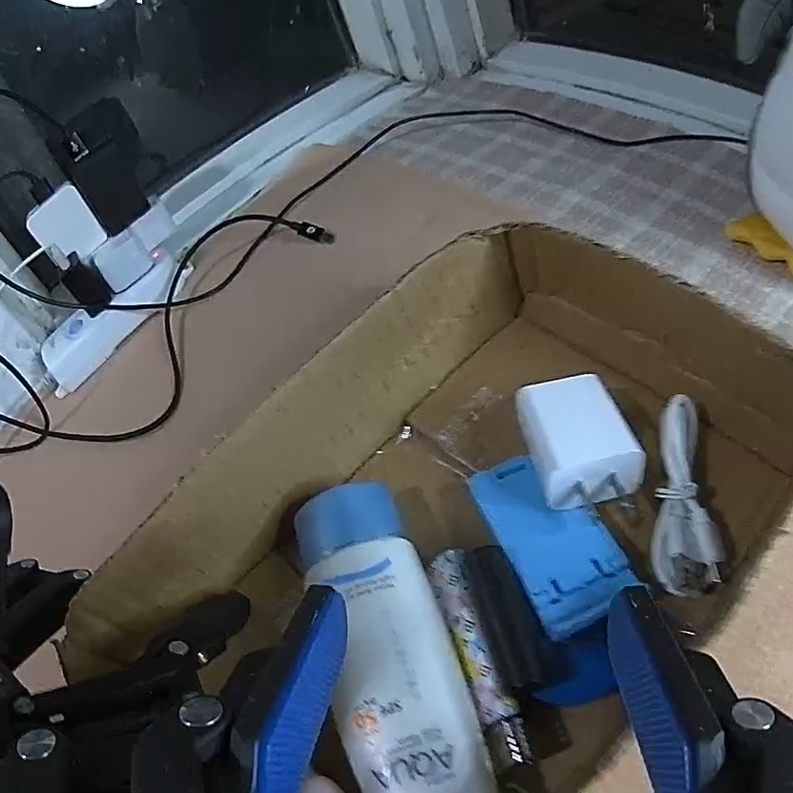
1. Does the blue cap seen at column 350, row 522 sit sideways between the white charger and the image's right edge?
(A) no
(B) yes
(A) no
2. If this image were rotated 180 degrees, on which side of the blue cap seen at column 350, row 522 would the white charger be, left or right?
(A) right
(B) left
(B) left
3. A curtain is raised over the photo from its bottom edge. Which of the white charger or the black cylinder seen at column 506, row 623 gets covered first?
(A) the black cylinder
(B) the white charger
(A) the black cylinder
